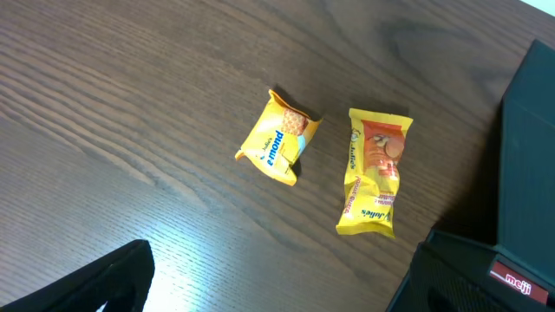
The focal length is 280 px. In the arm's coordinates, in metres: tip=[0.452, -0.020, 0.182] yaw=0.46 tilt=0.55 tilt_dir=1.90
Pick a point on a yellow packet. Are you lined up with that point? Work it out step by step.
Yellow packet: pixel (380, 129)
Where the gripper would land: (264, 205)
Gap right in the image ≈ 0.108 m
Gap up in the image ≈ 0.074 m
Image right, in the arm's axes = (cos(yaw), sin(yaw)) = (cos(0.46), sin(0.46)) = (0.896, 0.444)
Image up, in the arm's axes = (-sin(yaw), cos(yaw)) = (-0.444, 0.896)
Move = gap right × image right + gap up × image up = 0.108 × (0.896, 0.444) + 0.074 × (-0.444, 0.896) = (0.064, 0.114) m
New position = tip + move = (0.452, -0.020) + (0.064, 0.114) = (0.516, 0.094) m
Distance to move = √(0.064² + 0.114²) = 0.131 m
Lined up (within 0.02 m)? 0.131 ≥ 0.02, so no
